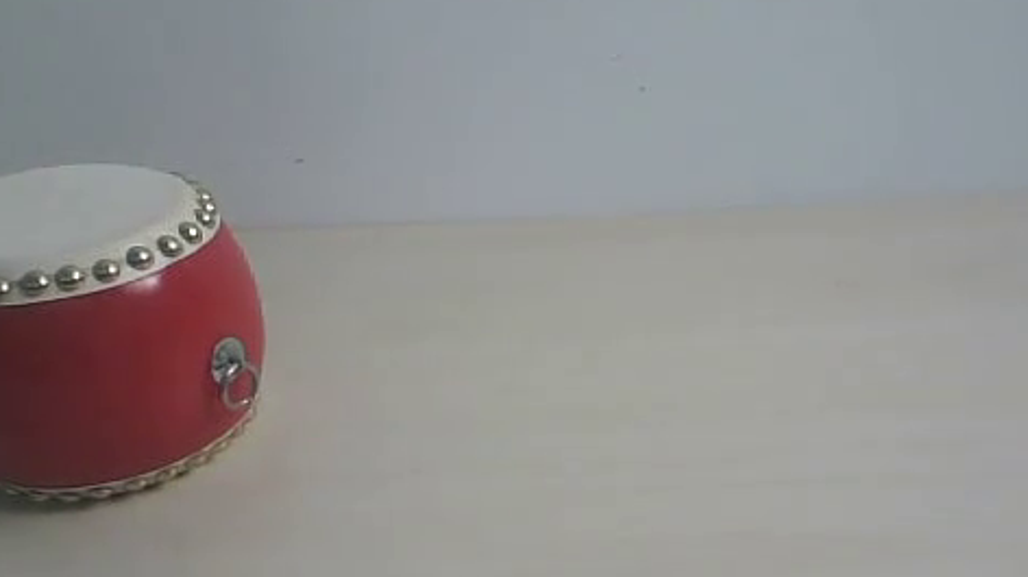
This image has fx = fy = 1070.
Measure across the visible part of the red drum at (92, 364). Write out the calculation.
Actual span ≈ 14.4 cm
Opposite edges: (92, 164), (92, 499)
Span in the image = 499 - 164 = 335 px
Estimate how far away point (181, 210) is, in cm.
42.5
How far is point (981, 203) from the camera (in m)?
0.70
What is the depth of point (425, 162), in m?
0.66
